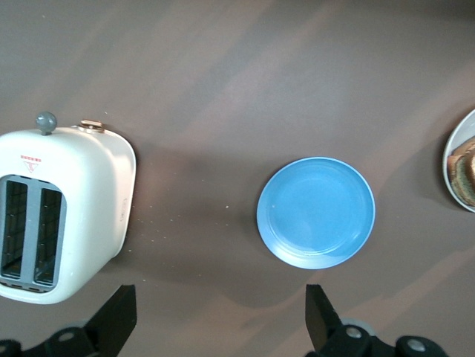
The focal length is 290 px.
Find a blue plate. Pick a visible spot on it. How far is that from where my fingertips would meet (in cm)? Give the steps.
Where the fingertips would meet: at (221, 290), depth ≈ 16.4 cm
Blue plate: at (315, 213), depth ≈ 50.9 cm
Forward = object depth − fingertip depth = 50.9 − 16.4 = 34.5 cm
Right of the fingertips ≈ 14.4 cm
Down from the fingertips ≈ -0.7 cm
Straight-line distance = √(forward² + right² + down²) = √(34.5² + 14.4² + (-0.7)²) = 37.4 cm
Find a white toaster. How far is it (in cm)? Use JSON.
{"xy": [62, 211], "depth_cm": 34.5}
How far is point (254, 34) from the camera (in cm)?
45.4
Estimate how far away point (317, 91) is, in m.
0.47
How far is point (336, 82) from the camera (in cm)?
46.8
